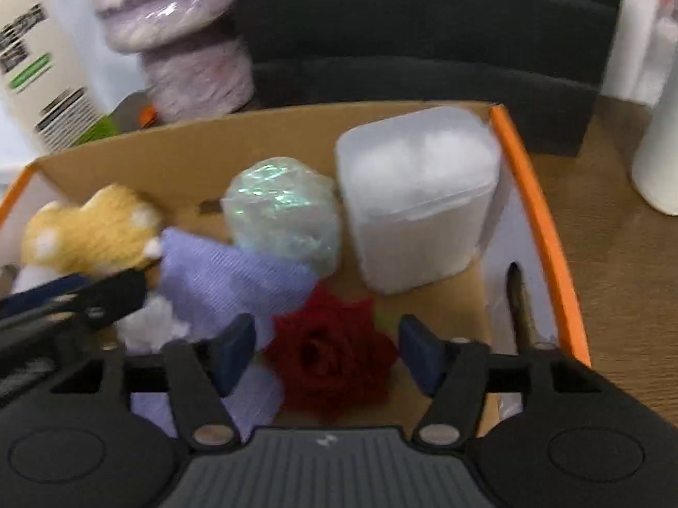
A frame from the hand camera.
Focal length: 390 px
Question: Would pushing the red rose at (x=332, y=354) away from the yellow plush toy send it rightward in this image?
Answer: yes

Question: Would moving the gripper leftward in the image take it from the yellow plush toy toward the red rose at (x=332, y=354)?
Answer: no

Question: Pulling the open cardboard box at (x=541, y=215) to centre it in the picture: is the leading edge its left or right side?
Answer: left

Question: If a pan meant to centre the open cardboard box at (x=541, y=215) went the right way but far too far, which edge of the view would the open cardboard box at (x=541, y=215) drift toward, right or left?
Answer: left

